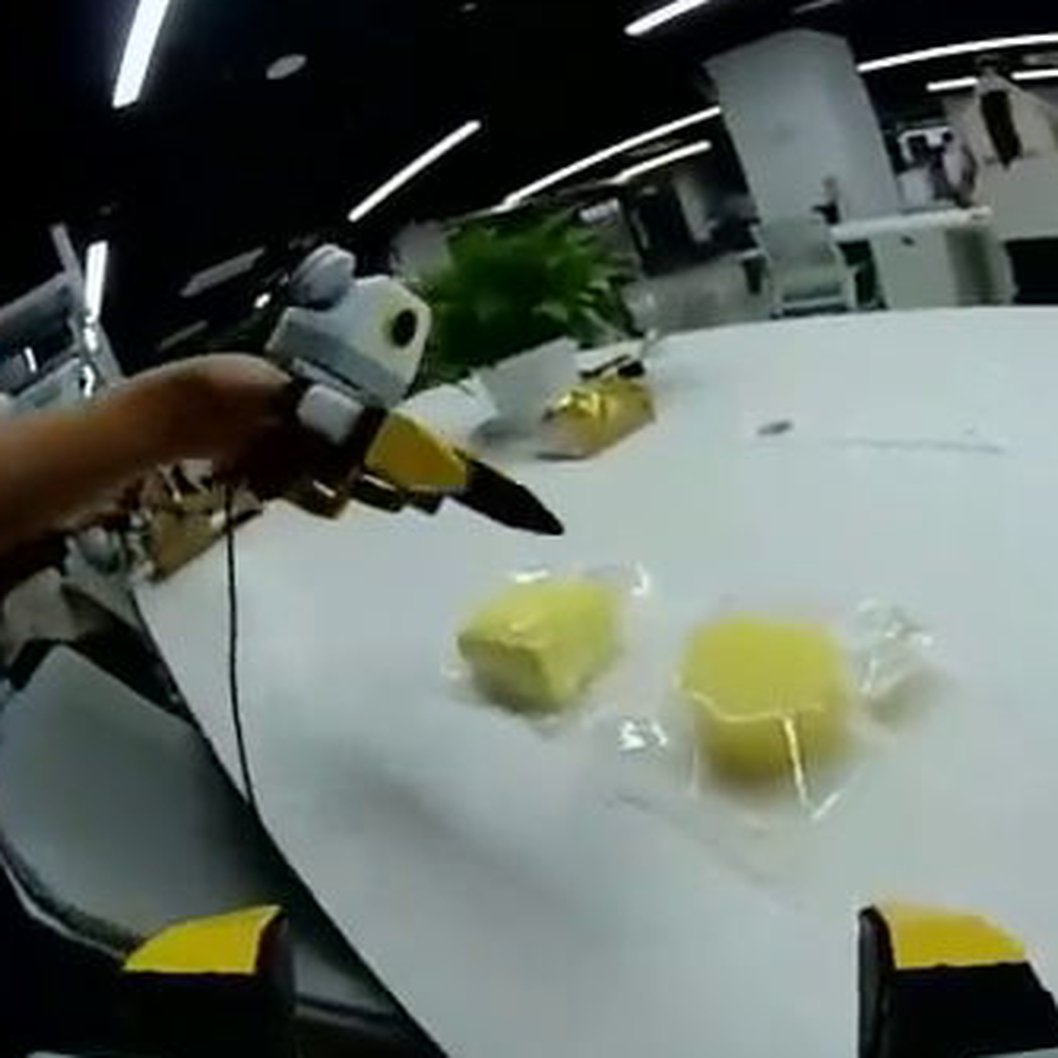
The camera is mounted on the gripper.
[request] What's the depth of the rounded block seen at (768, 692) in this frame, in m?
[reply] Around 0.290 metres
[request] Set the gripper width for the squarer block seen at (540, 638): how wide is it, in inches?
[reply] Around 4.1 inches
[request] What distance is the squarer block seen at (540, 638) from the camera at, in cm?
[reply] Around 39.1 centimetres
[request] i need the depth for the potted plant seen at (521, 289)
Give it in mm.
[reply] Around 853 millimetres
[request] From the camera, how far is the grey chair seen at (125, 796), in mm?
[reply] Around 358 millimetres
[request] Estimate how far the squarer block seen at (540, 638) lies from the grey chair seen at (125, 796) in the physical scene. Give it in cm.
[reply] Around 29.5 centimetres
